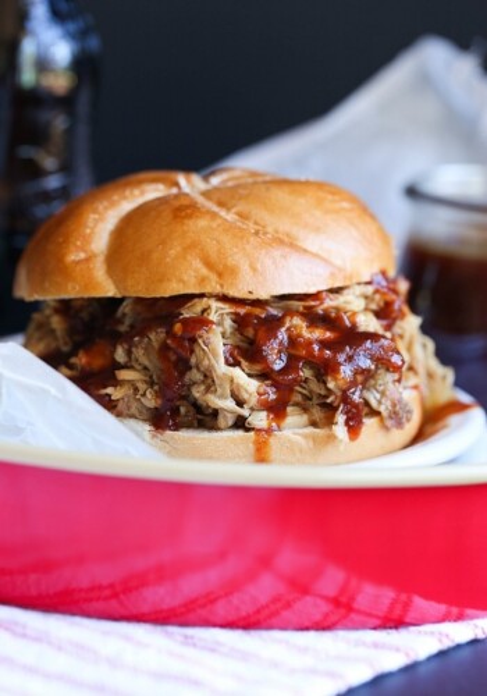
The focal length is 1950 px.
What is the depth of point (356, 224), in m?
0.58
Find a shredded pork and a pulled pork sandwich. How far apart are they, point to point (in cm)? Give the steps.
Shredded pork: at (230, 364), depth ≈ 55.4 cm
Pulled pork sandwich: at (233, 315), depth ≈ 55.9 cm
Gap in the image plane ≈ 1.4 cm
Depth gap = 55.9 − 55.4 = 0.5 cm
Distance = √(gap in the image plane² + depth gap²) = √(1.4² + 0.5²) = 1.5 cm
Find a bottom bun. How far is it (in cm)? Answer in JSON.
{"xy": [285, 440], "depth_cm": 55.3}
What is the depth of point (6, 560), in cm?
52.2
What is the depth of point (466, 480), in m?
0.50
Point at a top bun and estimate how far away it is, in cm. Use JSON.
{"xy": [203, 238], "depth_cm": 56.1}
